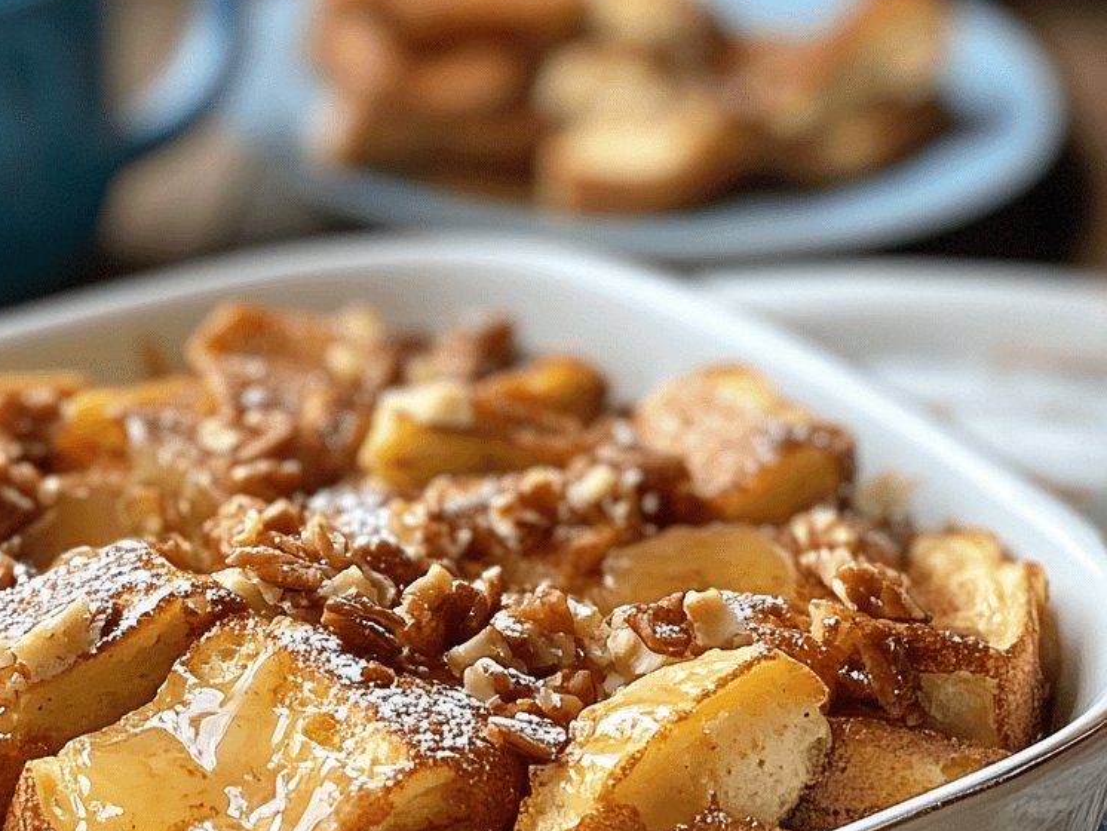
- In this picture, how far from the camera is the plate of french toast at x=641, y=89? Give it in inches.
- 34.0 inches or so.
